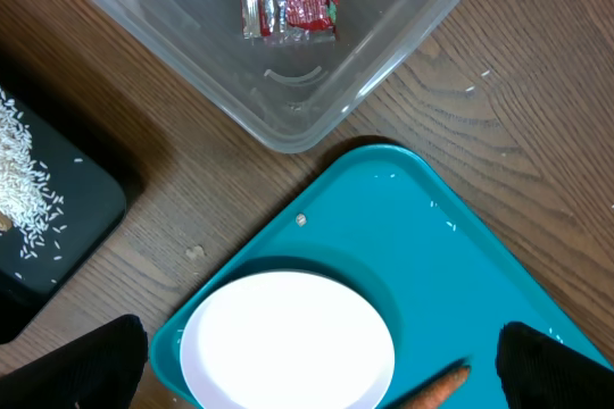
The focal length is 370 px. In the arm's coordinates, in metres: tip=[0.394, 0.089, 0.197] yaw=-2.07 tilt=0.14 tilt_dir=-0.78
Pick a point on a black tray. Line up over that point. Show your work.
Black tray: at (1, 299)
Where the gripper would land: (310, 167)
Error right in the image ≈ -0.262 m
Error up in the image ≈ -0.113 m
Image right, in the arm's axes = (cos(yaw), sin(yaw)) = (cos(-2.07), sin(-2.07)) = (-0.479, -0.878)
Image up, in the arm's axes = (-sin(yaw), cos(yaw)) = (0.878, -0.479)
Move = error right × image right + error up × image up = -0.262 × (-0.479, -0.878) + (-0.113) × (0.878, -0.479) = (0.026, 0.284) m
New position = tip + move = (0.394, 0.089) + (0.026, 0.284) = (0.420, 0.373) m
Distance to move = √(0.026² + 0.284²) = 0.285 m
Lined up to begin with (within 0.02 m)? 0.285 ≥ 0.02, so no
